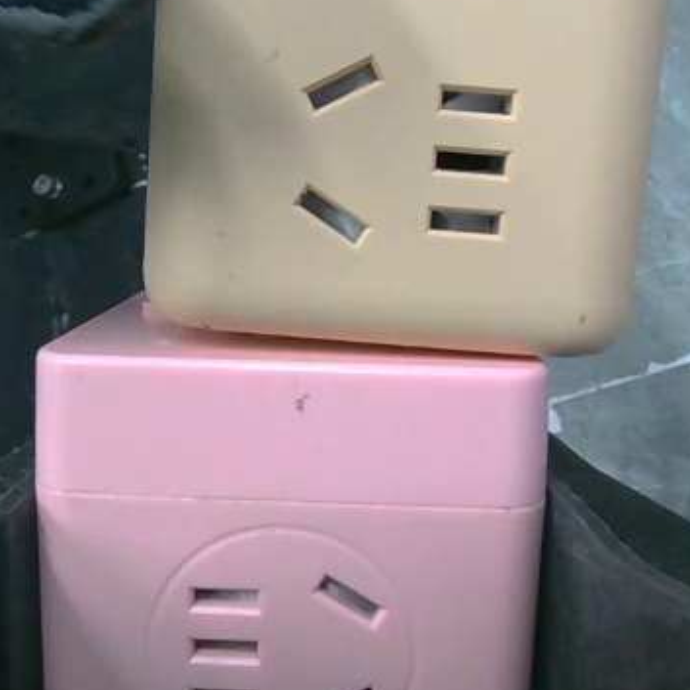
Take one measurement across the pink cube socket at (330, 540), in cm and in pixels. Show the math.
Actual size ≈ 5.7 cm
Edge pixels: (42, 540), (538, 540)
Apparent size = 538 - 42 = 496 px
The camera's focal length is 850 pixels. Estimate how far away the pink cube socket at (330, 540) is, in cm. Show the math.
Distance from the camera = focal length * actual size / apparent size = 850 * 5.7 / 496 = 9.8 cm
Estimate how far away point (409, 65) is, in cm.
8.9
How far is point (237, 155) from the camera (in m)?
0.090
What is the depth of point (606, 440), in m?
0.292
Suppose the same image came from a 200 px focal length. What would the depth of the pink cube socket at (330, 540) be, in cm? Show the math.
Distance from the camera = focal length * actual size / apparent size = 200 * 5.7 / 496 = 2.3 cm
